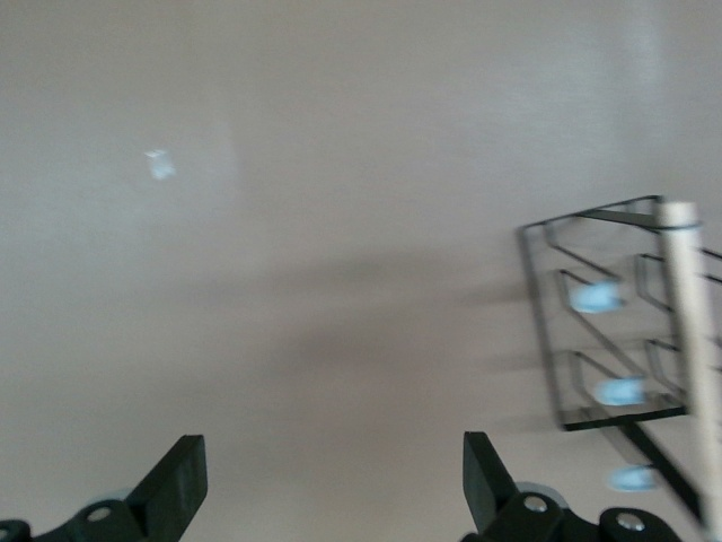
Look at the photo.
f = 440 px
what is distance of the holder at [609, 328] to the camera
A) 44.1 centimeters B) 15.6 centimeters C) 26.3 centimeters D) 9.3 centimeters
A
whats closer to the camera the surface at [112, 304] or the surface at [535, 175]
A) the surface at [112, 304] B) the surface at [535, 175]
B
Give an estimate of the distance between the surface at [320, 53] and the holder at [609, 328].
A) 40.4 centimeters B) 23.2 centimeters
A
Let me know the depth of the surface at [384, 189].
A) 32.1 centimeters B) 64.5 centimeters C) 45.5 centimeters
C
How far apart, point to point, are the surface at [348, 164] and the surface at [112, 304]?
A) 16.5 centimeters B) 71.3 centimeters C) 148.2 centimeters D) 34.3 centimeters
D
